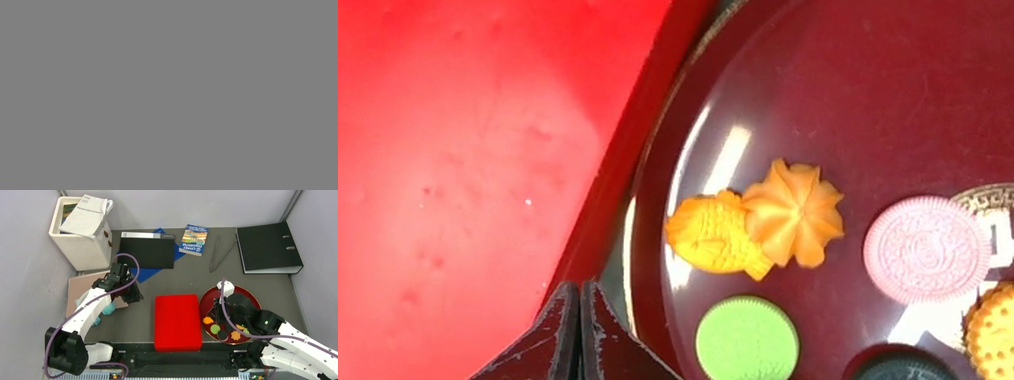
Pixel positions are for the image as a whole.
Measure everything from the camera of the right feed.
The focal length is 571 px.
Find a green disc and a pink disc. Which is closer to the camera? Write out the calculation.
Green disc: at (748, 344), depth ≈ 25.4 cm
Pink disc: at (924, 247), depth ≈ 22.7 cm
Depths: 22.7 < 25.4
Answer: pink disc
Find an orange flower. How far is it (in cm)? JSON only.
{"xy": [796, 213], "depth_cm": 23.0}
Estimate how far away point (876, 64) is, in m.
0.234
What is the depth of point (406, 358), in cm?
23.6
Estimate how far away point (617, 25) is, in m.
0.203
